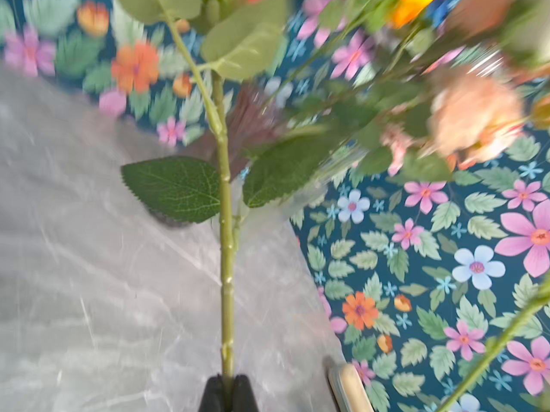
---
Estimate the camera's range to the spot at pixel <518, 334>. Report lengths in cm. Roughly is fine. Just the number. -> 65
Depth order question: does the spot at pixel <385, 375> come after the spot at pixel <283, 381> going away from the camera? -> Yep.
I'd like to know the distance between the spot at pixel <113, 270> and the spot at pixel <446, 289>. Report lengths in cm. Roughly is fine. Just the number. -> 72
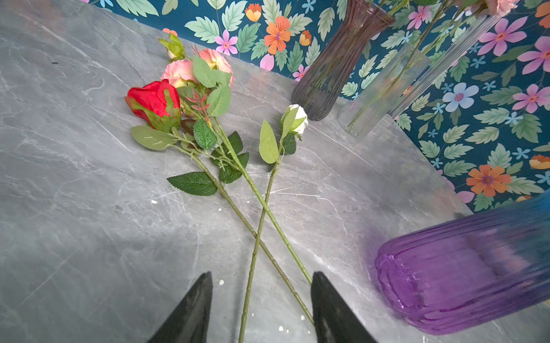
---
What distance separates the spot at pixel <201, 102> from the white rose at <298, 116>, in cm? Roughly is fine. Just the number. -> 18
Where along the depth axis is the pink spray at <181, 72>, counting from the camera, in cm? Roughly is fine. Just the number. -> 26
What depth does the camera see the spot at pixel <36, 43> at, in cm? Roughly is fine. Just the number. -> 24
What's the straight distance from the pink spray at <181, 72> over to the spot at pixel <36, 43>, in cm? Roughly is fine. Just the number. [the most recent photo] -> 20
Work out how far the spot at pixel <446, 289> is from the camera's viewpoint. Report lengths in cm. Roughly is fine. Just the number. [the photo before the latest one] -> 72
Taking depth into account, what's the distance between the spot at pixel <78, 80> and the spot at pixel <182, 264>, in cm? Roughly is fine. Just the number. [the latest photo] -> 27
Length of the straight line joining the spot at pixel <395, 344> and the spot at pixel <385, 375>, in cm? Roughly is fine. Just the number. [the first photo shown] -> 7
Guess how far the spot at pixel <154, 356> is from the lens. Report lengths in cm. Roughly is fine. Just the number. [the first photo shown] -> 30
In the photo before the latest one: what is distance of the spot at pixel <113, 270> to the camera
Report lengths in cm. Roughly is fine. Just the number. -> 31
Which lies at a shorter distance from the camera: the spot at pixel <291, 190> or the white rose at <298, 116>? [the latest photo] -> spot at pixel <291, 190>
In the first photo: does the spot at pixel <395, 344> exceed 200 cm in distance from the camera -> Nope.
